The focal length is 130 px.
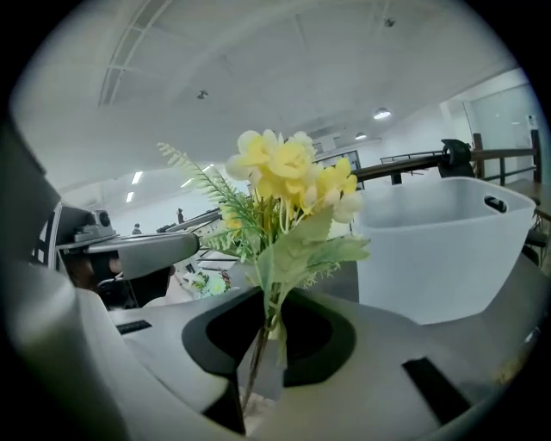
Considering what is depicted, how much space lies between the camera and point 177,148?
6.435ft

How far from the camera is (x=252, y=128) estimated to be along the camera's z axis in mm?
3582

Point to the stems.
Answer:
(263,332)

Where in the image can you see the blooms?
(288, 168)
